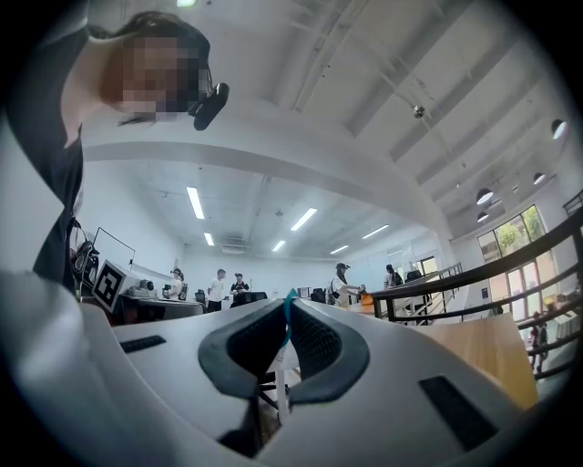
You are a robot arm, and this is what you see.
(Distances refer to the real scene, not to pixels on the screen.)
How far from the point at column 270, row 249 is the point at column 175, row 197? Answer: 459 centimetres.
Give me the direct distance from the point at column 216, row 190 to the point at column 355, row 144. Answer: 331 centimetres.
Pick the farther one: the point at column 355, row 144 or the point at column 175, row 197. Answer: The point at column 175, row 197.
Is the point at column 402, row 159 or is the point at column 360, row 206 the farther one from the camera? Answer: The point at column 360, row 206.
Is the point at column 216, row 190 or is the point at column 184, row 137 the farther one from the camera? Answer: The point at column 216, row 190.
